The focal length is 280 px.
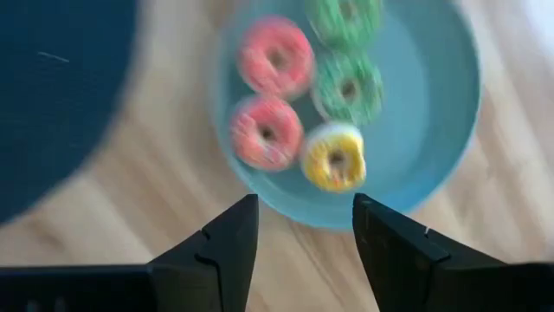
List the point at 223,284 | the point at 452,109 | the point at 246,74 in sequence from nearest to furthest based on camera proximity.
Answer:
the point at 223,284 → the point at 246,74 → the point at 452,109

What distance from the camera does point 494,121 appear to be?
0.222m

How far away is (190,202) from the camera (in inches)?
8.11

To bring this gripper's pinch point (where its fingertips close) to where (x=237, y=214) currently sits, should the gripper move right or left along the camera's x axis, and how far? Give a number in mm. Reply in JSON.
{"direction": "left", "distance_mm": 24}

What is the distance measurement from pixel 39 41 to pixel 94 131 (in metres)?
0.063

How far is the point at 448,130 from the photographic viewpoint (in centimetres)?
20.3

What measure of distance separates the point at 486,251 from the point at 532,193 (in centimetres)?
6.3

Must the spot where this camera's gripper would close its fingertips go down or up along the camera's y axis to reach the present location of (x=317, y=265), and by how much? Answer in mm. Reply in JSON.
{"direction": "down", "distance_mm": 70}

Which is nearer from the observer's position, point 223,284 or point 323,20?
point 223,284

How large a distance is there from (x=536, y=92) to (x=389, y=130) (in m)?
0.127

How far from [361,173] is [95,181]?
0.606ft

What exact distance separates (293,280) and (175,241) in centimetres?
9.8

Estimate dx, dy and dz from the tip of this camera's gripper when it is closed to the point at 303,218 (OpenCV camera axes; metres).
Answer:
(0.006, 0.028, 0.100)

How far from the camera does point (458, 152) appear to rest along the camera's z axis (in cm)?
20.7

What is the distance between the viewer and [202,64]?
0.190 metres

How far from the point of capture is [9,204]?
189 mm

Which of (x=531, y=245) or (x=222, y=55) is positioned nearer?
(x=222, y=55)

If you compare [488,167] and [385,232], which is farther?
[488,167]

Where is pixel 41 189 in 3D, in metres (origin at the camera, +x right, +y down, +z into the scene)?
(-0.165, 0.022, 0.190)

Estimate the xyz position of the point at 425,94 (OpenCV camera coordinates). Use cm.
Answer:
(10.2, -4.4, 19.8)

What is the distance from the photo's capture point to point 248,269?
8.7cm

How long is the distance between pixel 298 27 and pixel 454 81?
0.380 feet

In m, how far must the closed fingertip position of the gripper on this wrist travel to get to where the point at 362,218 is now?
0.023

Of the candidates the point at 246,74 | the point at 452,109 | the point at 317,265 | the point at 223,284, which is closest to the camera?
the point at 223,284

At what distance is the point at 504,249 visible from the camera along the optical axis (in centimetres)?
24.5

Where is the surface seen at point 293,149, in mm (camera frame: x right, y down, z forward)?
(8, -5, 187)

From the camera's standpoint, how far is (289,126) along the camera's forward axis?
18.4 cm
